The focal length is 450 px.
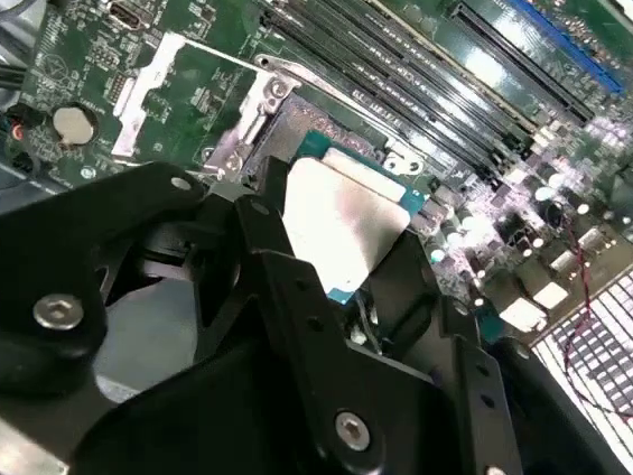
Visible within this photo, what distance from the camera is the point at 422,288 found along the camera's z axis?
0.430 feet

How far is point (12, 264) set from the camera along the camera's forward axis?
0.214ft

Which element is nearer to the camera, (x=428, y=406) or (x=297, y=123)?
(x=428, y=406)

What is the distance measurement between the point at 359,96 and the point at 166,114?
0.111m

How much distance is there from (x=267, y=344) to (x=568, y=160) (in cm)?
25.7

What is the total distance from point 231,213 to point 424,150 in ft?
0.598

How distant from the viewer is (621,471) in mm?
89

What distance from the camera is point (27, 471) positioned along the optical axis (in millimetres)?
58

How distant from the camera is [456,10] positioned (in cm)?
22.6

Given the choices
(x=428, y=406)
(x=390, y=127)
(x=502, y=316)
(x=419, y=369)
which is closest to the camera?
(x=428, y=406)

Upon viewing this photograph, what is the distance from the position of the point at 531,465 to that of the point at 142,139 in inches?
9.79

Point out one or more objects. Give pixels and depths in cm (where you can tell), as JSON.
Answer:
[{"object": "socket", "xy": [313, 123]}, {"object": "cpu", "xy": [346, 231], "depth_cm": 15.4}]

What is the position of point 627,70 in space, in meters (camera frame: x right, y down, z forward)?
(0.168, -0.090, 0.242)

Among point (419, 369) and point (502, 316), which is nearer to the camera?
point (419, 369)

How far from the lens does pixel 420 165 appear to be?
0.272 meters

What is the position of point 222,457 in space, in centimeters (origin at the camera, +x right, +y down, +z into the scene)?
(-1.3, 3.0, 5.9)

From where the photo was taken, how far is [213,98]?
250mm

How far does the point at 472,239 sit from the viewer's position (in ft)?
0.977
